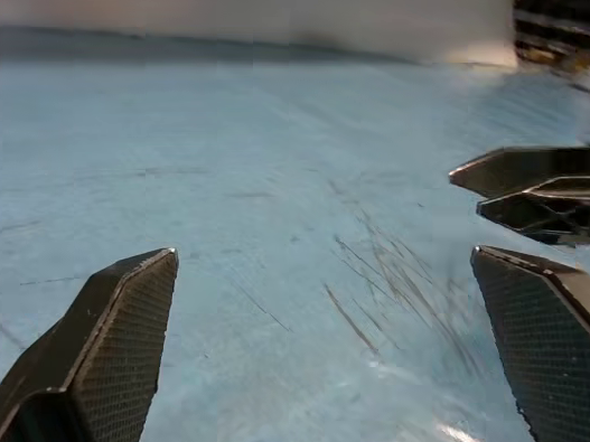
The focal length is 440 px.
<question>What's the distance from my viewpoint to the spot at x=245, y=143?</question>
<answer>35.9 centimetres</answer>
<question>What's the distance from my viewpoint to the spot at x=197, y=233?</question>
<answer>23.9 centimetres</answer>
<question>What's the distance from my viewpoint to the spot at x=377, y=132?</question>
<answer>43.7 centimetres</answer>
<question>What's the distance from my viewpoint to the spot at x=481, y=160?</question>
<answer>22.6 centimetres</answer>
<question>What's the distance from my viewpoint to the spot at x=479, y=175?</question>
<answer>22.5 centimetres</answer>
